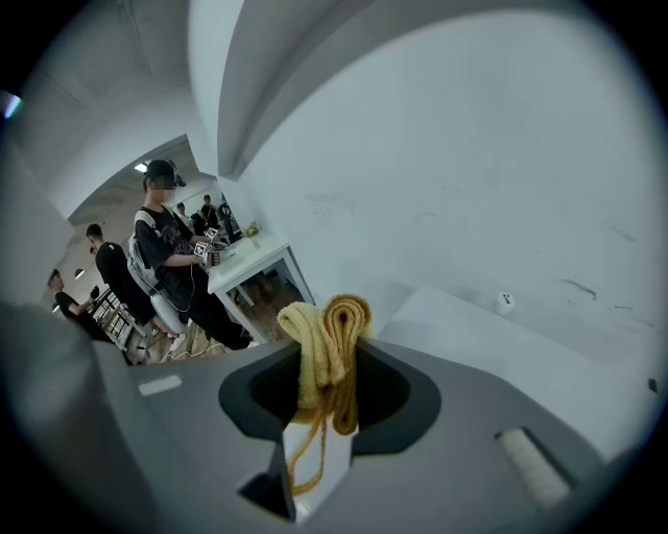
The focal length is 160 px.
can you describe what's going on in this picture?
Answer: it's a fisheye view of a pale room, with a grey and black gripper at the bottom holding some folded yellow fabric. off to the left, several people in dark clothes are standing around, and the nearest one is holding devices with square black and white markers on them. the right side is mostly a bare wall with a few scuff marks.
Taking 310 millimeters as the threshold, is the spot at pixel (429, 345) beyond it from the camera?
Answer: no
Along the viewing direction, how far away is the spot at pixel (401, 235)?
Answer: 320 millimeters
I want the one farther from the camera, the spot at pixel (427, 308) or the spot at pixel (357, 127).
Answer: the spot at pixel (357, 127)
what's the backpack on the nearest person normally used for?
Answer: it's for carrying your things around on your back.
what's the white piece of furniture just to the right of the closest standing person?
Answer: a white table
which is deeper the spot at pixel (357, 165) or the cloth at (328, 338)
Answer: the spot at pixel (357, 165)
